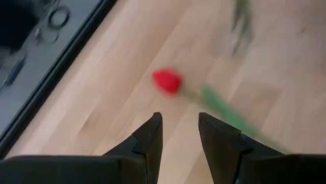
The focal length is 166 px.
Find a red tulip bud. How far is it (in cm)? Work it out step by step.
Position in the image: (166, 80)
Opposite edges: (160, 89), (173, 70)
Size in the image = √((173 - 160)² + (89 - 70)²) = 23 px
True size ≈ 3.8 cm
Distance from the camera = focal length × true size / size in the image = 166 × 3.8 / 23 = 27.4 cm
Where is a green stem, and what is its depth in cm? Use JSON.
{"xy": [224, 109], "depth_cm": 22.7}
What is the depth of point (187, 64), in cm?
26.3
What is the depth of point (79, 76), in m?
0.322
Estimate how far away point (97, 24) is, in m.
0.347
